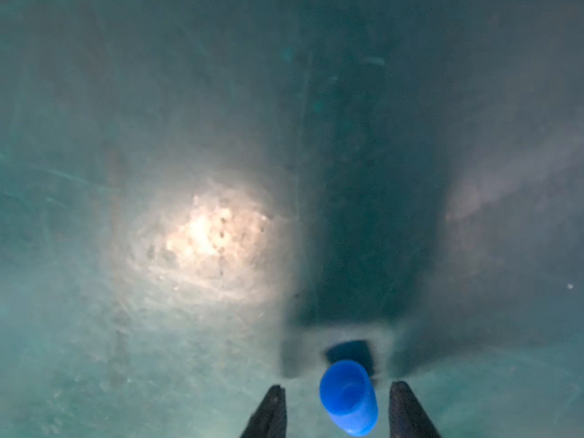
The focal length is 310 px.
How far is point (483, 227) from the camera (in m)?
0.071
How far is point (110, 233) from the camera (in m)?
0.074
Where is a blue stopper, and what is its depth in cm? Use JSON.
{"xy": [347, 393], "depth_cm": 8.4}
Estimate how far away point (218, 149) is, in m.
0.063
